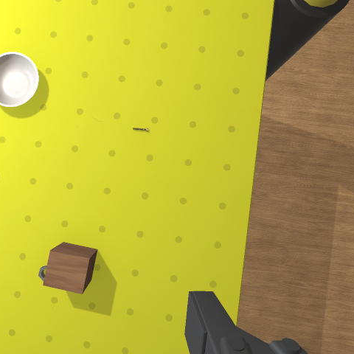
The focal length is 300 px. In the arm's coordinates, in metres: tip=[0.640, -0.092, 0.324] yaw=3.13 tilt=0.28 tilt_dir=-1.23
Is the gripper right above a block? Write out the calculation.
Block: pixel (70, 267)
Spot straight below the gripper: (135, 218)
Error right in the image ≈ -0.077 m
Error up in the image ≈ -0.059 m
Image right, in the arm's axes = (cos(yaw), sin(yaw)) = (cos(3.13), sin(3.13)) = (-1.000, 0.012)
Image up, in the arm's axes = (-sin(yaw), cos(yaw)) = (-0.012, -1.000)
Move = error right · image right + error up · image up = -0.077 · (-1.000, 0.012) + (-0.059) · (-0.012, -1.000) = (0.078, 0.058) m
Target = tip + move = (0.640, -0.092) + (0.078, 0.058) = (0.718, -0.034) m
Distance to move = √(0.078² + 0.058²) = 0.097 m
Lined up (within 0.02 m)? 0.097 ≥ 0.02, so no
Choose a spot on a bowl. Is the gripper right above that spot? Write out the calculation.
Bowl: pixel (11, 79)
Spot straight below the gripper: (135, 218)
Error right in the image ≈ -0.195 m
Error up in the image ≈ 0.203 m
Image right, in the arm's axes = (cos(yaw), sin(yaw)) = (cos(3.13), sin(3.13)) = (-1.000, 0.012)
Image up, in the arm's axes = (-sin(yaw), cos(yaw)) = (-0.012, -1.000)
Move = error right · image right + error up · image up = -0.195 · (-1.000, 0.012) + 0.203 · (-0.012, -1.000) = (0.193, -0.205) m
Target = tip + move = (0.640, -0.092) + (0.193, -0.205) = (0.833, -0.297) m
Distance to move = √(0.193² + (-0.205)²) = 0.282 m
Lined up (within 0.02 m)? 0.282 ≥ 0.02, so no
